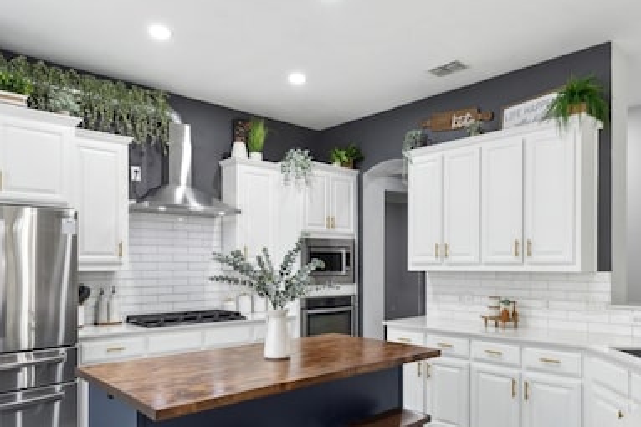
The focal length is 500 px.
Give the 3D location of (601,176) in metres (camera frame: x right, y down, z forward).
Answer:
(2.07, -0.26, 3.61)

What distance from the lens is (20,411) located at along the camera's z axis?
312cm

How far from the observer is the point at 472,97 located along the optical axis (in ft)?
14.9

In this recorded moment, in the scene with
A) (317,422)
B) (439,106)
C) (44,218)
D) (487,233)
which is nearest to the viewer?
(317,422)

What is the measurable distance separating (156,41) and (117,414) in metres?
2.75

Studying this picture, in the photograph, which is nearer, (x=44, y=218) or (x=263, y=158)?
(x=44, y=218)

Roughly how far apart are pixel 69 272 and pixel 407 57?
2.93 meters

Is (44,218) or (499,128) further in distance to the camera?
(499,128)

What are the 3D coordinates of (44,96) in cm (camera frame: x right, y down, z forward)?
(-212, -88, 411)

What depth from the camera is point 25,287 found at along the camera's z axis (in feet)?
10.6

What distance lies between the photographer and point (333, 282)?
214 inches

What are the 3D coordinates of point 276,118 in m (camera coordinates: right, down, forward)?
(-0.47, -1.03, 5.72)

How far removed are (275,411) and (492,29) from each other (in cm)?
288

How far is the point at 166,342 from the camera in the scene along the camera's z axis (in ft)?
13.0

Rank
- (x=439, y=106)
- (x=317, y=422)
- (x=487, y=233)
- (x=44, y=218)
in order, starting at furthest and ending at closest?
1. (x=439, y=106)
2. (x=487, y=233)
3. (x=44, y=218)
4. (x=317, y=422)

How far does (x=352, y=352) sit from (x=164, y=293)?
8.51 ft

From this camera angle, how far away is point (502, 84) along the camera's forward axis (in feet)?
14.1

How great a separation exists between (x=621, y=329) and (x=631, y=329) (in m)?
0.07

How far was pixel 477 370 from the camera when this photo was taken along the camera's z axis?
361 cm

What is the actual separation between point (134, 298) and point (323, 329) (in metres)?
1.95

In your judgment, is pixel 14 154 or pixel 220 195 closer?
pixel 14 154

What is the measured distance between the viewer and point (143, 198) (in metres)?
4.44

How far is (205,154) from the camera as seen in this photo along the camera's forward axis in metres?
5.11
